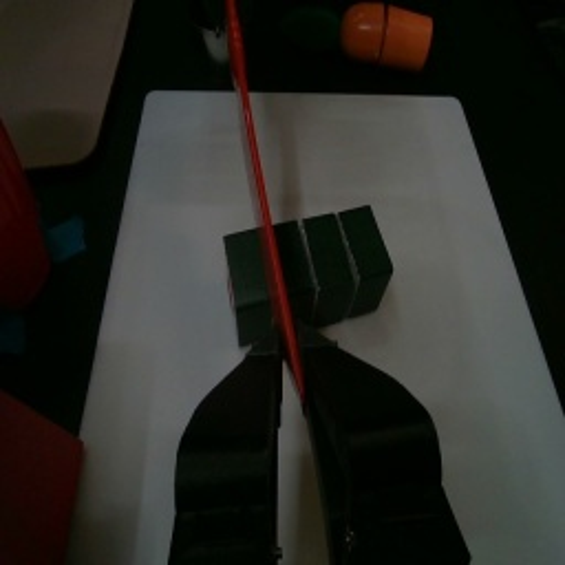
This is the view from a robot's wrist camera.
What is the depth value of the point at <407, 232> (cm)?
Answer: 22.7
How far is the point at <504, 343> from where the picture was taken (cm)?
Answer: 19.3
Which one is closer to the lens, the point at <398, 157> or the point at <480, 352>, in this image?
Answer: point at <480, 352>
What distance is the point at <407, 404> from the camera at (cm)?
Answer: 7.8
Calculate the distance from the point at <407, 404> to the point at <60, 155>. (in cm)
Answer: 25.9
